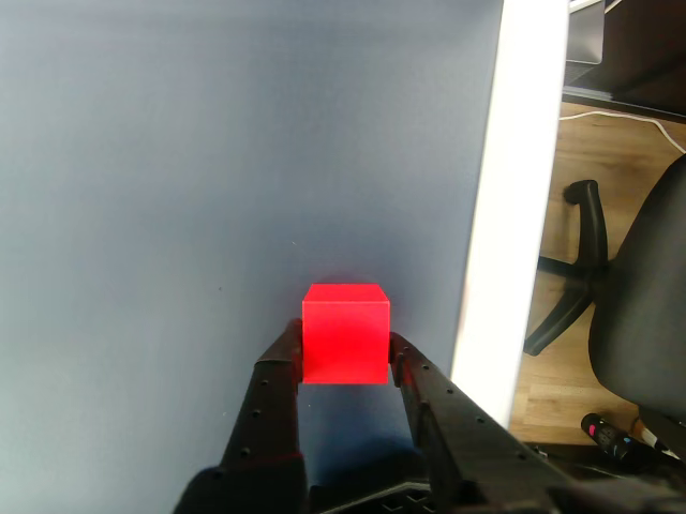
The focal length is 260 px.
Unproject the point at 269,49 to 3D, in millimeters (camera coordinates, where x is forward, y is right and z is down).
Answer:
(151, -38, -119)

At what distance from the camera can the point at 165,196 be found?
0.155m

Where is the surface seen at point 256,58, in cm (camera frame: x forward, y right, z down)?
(15.1, -4.5, -11.4)

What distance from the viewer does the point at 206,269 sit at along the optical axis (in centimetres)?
15.8

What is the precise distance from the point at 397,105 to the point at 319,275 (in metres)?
0.110

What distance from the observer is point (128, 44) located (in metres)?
0.149

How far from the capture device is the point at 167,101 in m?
0.152

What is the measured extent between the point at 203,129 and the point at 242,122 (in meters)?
0.023

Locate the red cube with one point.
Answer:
[344, 332]

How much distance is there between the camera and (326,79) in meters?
0.152

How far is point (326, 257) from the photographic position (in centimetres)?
15.8

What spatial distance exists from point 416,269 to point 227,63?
6.41 inches

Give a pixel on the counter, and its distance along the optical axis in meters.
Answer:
(214, 161), 0.154 meters

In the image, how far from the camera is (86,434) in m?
0.165

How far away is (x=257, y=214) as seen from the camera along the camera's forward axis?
0.157 metres

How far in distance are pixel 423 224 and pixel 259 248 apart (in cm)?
9.9
